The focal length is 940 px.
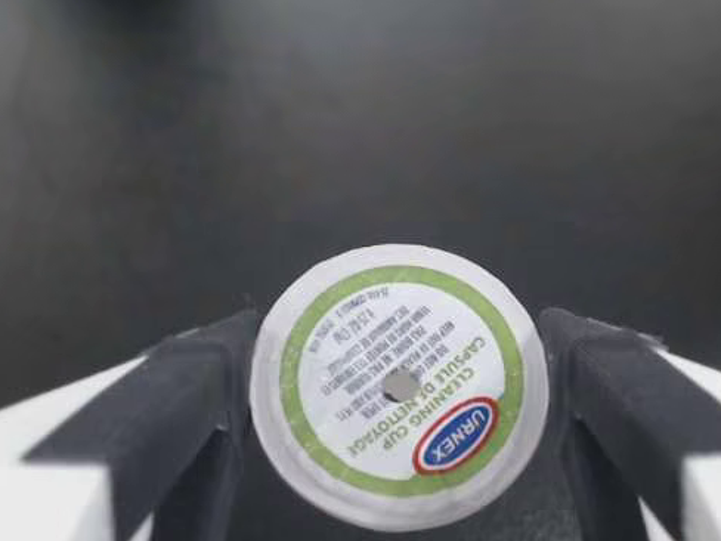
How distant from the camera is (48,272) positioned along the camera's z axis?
0.320 metres

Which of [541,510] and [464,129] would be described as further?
[464,129]

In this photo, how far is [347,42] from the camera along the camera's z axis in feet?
1.243

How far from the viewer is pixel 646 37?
0.383 metres

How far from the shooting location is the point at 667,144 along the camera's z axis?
353 mm

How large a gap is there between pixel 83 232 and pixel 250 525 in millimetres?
121

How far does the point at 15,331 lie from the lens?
0.308 meters

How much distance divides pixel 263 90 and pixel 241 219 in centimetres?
6.1

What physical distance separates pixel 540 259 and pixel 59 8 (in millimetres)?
216

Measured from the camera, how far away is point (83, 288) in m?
0.317

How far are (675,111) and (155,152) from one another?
0.198 m

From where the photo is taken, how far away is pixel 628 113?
0.361 meters

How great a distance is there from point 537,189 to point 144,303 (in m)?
0.143

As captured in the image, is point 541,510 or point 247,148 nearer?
point 541,510

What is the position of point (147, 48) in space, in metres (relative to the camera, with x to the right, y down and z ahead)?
(-0.083, -0.087, 0.375)

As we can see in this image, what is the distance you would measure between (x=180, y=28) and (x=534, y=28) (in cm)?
14.2

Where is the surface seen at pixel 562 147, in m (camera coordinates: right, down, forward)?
(0.076, -0.046, 0.352)

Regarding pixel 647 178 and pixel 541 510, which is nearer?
pixel 541 510

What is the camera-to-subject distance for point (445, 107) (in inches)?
14.23

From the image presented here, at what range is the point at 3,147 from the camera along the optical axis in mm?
348

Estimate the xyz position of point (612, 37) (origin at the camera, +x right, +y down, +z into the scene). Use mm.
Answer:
(103, -96, 382)
